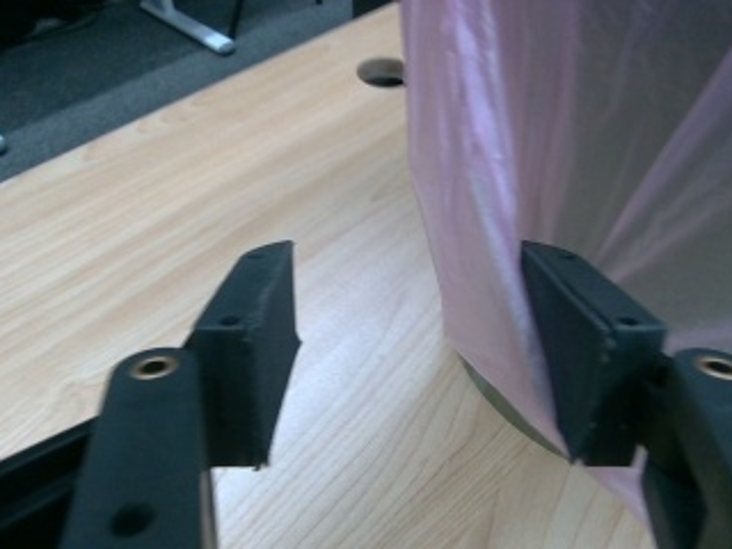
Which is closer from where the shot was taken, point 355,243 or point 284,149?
point 355,243

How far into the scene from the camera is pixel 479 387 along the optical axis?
0.235 m

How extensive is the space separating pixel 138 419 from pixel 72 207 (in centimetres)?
29.7

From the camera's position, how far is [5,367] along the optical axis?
23.8 centimetres

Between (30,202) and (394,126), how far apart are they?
0.805 ft

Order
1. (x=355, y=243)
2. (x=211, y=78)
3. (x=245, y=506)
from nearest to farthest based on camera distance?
(x=245, y=506), (x=355, y=243), (x=211, y=78)

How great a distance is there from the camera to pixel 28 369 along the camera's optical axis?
0.779ft

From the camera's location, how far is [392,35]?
45.7 centimetres

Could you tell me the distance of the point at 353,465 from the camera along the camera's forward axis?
0.212 m

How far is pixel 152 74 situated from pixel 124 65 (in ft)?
0.394

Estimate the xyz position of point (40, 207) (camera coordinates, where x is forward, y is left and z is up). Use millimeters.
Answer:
(307, 202, 42)

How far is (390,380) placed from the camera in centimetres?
23.7

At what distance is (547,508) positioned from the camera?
0.662 feet

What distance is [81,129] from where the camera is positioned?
142.5cm

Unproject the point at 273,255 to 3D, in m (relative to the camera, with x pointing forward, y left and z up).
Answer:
(0.100, 0.019, 0.004)

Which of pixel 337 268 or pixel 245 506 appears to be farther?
pixel 337 268

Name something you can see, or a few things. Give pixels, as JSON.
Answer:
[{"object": "bag", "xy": [659, 147]}]

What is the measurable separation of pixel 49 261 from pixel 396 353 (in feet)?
0.664
